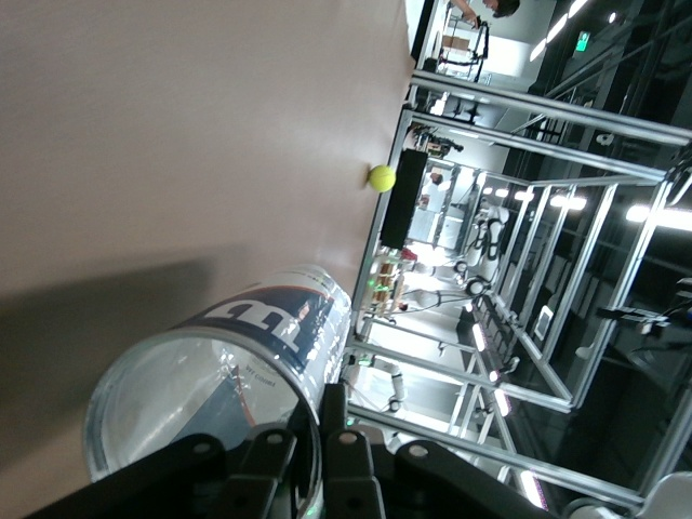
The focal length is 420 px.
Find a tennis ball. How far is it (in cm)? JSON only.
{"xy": [383, 177], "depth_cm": 103.8}
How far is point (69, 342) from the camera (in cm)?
18.7
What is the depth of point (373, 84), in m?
0.78
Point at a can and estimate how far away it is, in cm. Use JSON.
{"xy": [227, 388], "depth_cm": 20.2}
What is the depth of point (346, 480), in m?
0.09
